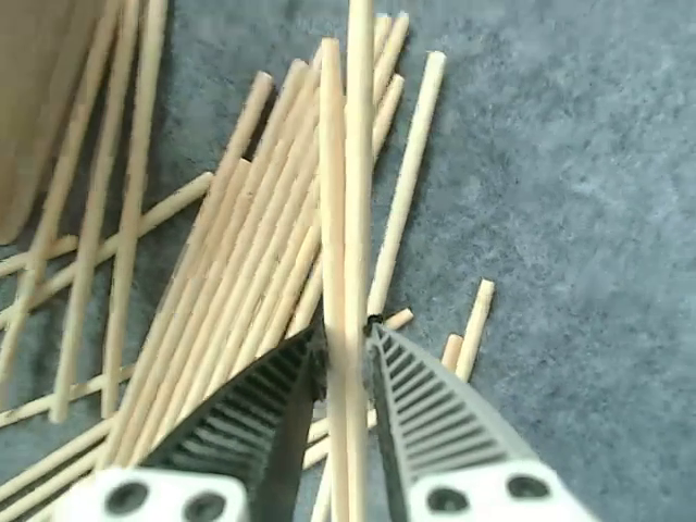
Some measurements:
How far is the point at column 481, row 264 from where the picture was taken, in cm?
17.7 cm, roughly.
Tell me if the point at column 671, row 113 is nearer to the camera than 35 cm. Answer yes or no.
Yes
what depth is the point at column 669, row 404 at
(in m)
0.174 m from the camera.
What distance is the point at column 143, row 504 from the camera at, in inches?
Approximately 2.9 in.
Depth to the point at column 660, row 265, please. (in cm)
Roughly 16.9 cm.
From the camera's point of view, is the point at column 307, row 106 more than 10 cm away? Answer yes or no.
Yes
